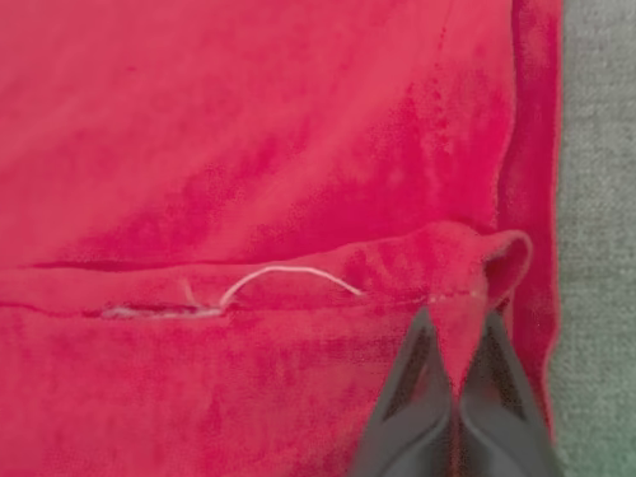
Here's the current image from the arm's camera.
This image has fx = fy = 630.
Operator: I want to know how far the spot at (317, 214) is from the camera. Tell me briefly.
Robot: About 11.6 cm from the camera.
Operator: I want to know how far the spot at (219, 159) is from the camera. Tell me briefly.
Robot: About 13.0 cm from the camera.
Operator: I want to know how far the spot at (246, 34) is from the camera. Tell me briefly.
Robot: About 13.5 cm from the camera.
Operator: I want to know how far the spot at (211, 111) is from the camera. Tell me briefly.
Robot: About 13.4 cm from the camera.
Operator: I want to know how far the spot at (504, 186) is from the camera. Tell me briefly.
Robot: About 10.5 cm from the camera.
